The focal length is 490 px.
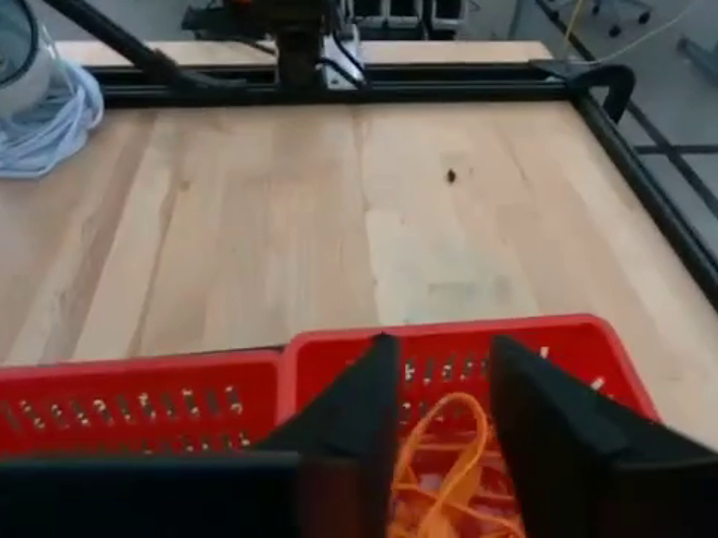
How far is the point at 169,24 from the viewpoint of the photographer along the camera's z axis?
7.980 ft

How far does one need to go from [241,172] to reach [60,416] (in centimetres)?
39.5

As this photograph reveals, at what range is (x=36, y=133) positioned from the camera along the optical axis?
0.51 metres

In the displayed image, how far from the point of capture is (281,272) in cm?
43.5

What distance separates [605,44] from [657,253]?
9.483 feet

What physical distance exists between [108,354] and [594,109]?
0.61 m

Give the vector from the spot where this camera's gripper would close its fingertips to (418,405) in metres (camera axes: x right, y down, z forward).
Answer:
(0.004, 0.034, 0.076)

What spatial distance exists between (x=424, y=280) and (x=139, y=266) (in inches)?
9.92

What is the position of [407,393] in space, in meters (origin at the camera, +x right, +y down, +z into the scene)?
(0.018, 0.047, 0.179)

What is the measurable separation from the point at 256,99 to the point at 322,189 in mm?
183

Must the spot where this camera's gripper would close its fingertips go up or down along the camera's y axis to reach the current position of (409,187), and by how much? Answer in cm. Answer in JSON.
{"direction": "up", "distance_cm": 10.6}

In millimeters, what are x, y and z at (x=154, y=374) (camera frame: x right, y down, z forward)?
(-64, 33, 157)

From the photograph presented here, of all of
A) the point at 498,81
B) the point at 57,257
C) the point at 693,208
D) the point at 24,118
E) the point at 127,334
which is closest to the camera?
the point at 127,334

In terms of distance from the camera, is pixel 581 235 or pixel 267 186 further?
pixel 267 186

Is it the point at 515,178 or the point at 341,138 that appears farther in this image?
the point at 341,138

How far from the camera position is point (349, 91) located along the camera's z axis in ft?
2.01

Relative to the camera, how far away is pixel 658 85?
2.44m

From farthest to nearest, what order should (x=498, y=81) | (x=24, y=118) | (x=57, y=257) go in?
(x=498, y=81) → (x=24, y=118) → (x=57, y=257)

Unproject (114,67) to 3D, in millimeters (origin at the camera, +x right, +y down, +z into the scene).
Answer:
(-304, -252, 624)

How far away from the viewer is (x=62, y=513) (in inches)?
1.46

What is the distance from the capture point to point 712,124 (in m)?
2.20

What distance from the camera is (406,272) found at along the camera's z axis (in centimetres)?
43.5

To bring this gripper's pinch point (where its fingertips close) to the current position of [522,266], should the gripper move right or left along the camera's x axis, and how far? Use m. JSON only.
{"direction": "right", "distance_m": 0.134}

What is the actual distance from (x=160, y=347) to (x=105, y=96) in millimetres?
370

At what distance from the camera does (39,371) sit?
0.16m

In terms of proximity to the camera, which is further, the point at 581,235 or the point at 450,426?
the point at 581,235

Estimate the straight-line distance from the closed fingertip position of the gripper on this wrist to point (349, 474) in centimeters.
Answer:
6.1
